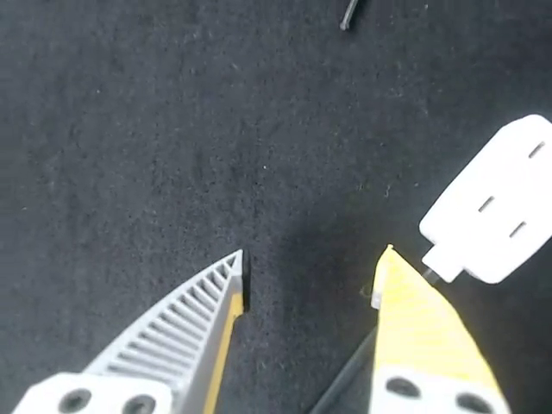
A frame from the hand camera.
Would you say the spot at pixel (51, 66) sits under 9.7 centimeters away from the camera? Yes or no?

No

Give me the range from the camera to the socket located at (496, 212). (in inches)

It's 4.9 inches away.

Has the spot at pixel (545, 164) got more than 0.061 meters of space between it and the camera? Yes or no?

Yes

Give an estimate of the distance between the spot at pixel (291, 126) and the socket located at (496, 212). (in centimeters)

I'd say 7.5 centimeters.

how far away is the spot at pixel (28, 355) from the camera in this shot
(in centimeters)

It's 15.9 centimeters away.

